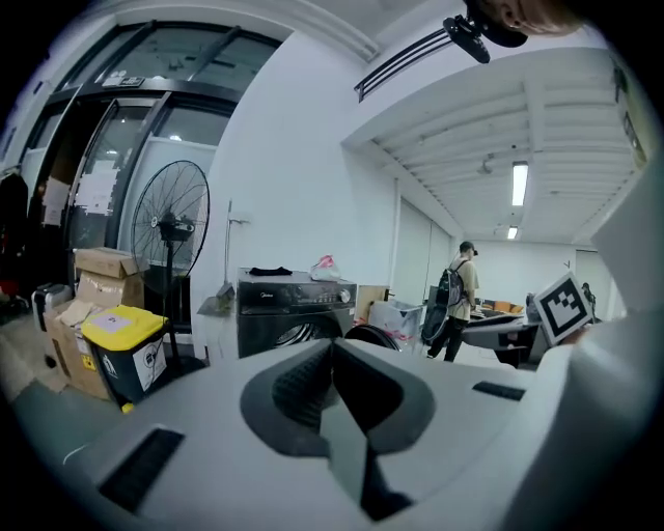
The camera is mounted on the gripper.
Q1. Does this frame include the machine?
A1. Yep

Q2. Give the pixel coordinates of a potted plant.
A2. The camera can't see the potted plant from here.

